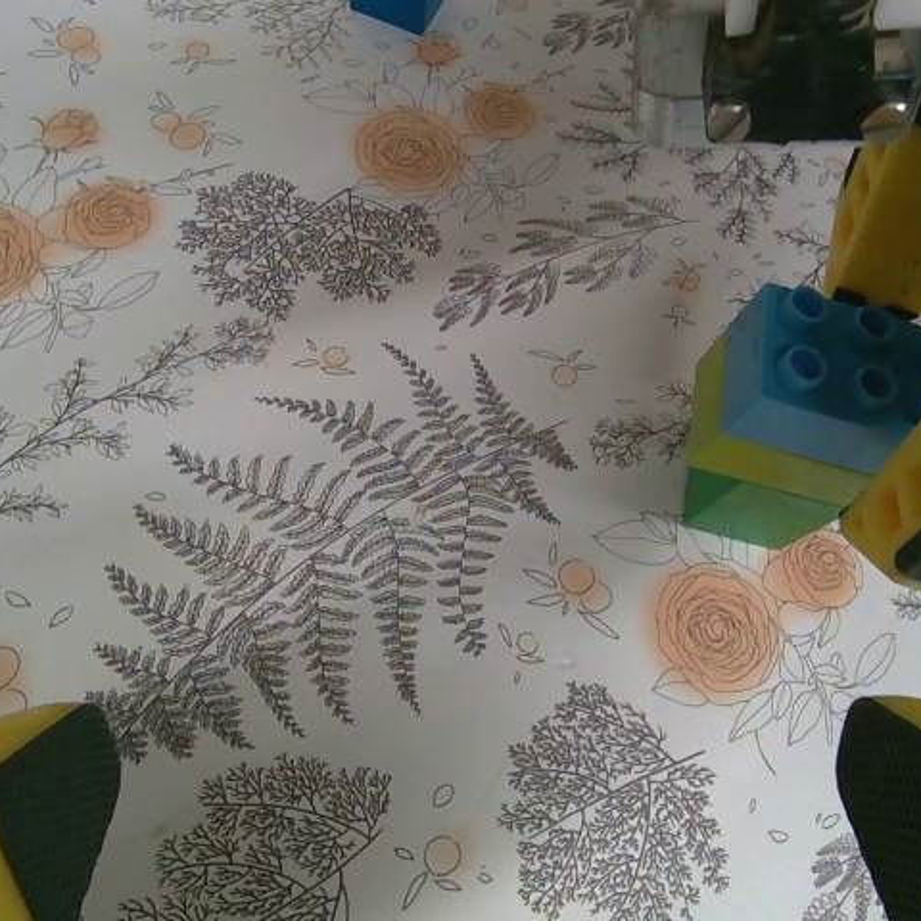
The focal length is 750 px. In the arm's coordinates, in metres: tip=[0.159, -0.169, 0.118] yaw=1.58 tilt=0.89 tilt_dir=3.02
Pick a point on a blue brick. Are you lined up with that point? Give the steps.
Blue brick: pixel (827, 382)
Going straight down, the gripper lands at: (407, 771)
Offset right in the picture: about 0.083 m
Offset up in the picture: about 0.075 m
Picture right, in the arm's axes = (cos(yaw), sin(yaw)) = (cos(1.58), sin(1.58)) = (-0.009, 1.000)
Picture up, in the arm's axes = (-sin(yaw), cos(yaw)) = (-1.000, -0.009)
Move = offset right * picture right + offset up * picture up = 0.083 * (-0.009, 1.000) + 0.075 * (-1.000, -0.009) = (-0.076, 0.082) m
Goal = tip + move = (0.159, -0.169) + (-0.076, 0.082) = (0.083, -0.087) m
Length of the move = sqrt((-0.076)^2 + 0.082^2) = 0.112 m
Lined up (within 0.02 m)? 0.112 >= 0.02, so no
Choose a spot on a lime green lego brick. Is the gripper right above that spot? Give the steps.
Lime green lego brick: pixel (726, 507)
Going straight down, the gripper lands at: (407, 771)
Offset right in the picture: about 0.086 m
Offset up in the picture: about 0.067 m
Picture right, in the arm's axes = (cos(yaw), sin(yaw)) = (cos(1.58), sin(1.58)) = (-0.009, 1.000)
Picture up, in the arm's axes = (-sin(yaw), cos(yaw)) = (-1.000, -0.009)
Move = offset right * picture right + offset up * picture up = 0.086 * (-0.009, 1.000) + 0.067 * (-1.000, -0.009) = (-0.068, 0.085) m
Goal = tip + move = (0.159, -0.169) + (-0.068, 0.085) = (0.091, -0.084) m
Length of the move = sqrt((-0.068)^2 + 0.085^2) = 0.109 m
Lined up (within 0.02 m)? 0.109 >= 0.02, so no
